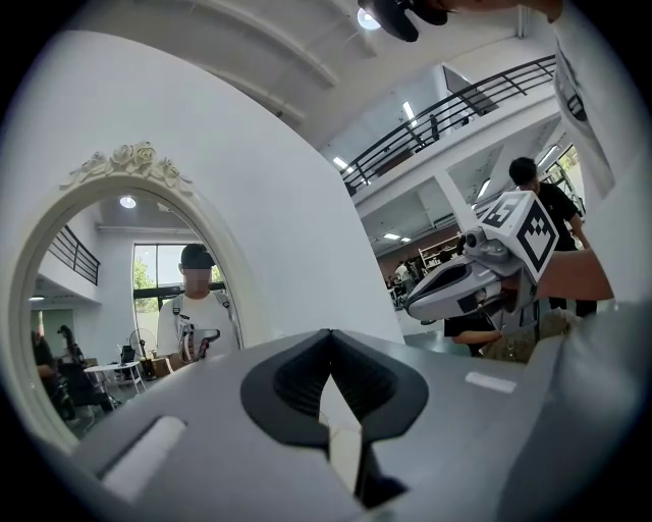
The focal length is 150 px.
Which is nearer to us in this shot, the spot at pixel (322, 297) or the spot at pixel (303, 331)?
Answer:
spot at pixel (303, 331)
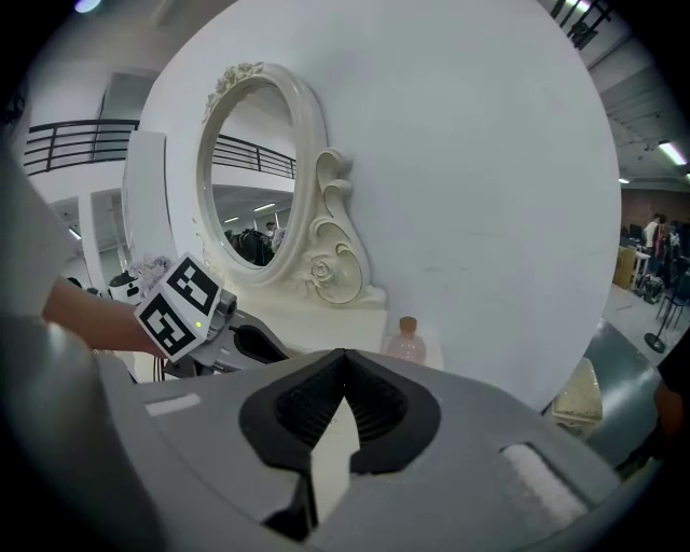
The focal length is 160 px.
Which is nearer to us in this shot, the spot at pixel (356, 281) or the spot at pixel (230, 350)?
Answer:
spot at pixel (230, 350)
